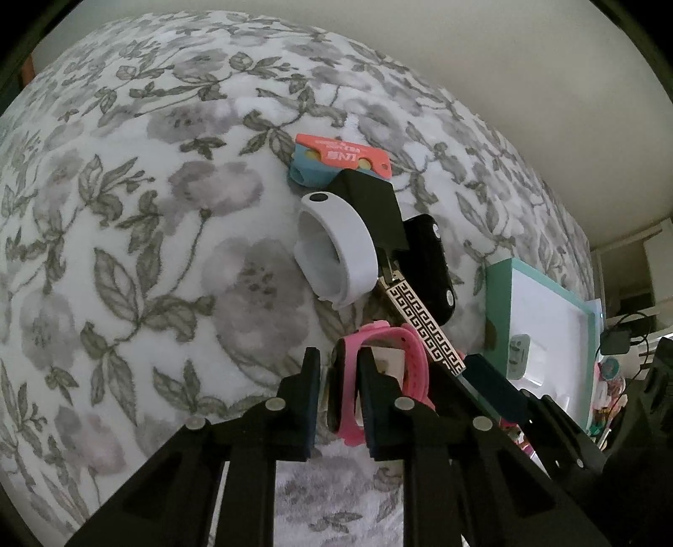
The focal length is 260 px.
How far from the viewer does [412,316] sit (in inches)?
5.60

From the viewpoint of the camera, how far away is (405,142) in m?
0.207

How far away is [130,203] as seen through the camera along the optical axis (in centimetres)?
12.6

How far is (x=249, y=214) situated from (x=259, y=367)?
3.66 inches

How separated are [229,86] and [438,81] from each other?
0.315 m

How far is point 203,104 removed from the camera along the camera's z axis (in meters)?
0.149

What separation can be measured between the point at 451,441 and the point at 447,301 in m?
0.097

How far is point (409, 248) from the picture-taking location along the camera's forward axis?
5.96 inches

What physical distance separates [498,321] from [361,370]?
0.473 feet

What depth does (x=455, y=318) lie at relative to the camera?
186mm

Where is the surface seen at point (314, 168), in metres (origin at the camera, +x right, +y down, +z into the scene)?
(-0.013, -0.078, 0.153)

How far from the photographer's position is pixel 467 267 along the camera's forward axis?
0.201 metres

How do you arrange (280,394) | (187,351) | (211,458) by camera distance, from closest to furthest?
(211,458) → (280,394) → (187,351)

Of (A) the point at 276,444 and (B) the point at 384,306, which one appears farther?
(B) the point at 384,306

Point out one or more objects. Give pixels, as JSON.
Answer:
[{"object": "upright pink band", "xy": [352, 389]}]

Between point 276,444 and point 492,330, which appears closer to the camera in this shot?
point 276,444

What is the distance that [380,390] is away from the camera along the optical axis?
90mm

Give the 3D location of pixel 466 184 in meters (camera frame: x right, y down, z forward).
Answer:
(0.133, -0.106, 0.223)
